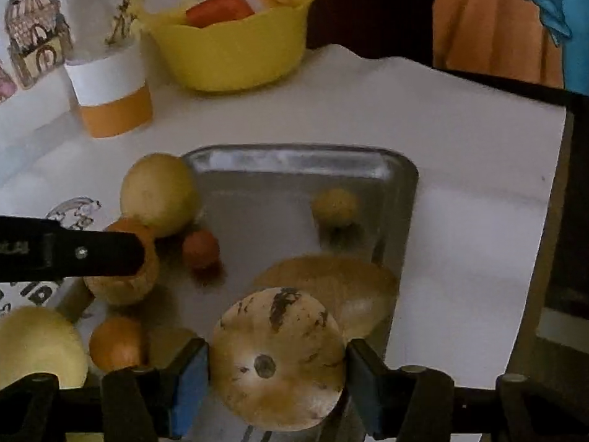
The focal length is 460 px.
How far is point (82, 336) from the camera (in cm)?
26.0
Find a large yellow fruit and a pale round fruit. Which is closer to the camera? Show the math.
Large yellow fruit: at (160, 195), depth ≈ 29.4 cm
Pale round fruit: at (277, 346), depth ≈ 12.4 cm
Depths: 12.4 < 29.4
Closer to the camera: pale round fruit
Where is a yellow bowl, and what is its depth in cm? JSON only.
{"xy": [249, 53], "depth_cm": 46.2}
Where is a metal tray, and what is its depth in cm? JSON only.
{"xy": [257, 193], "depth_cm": 35.2}
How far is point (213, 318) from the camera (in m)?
0.261
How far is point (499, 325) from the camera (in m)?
0.229
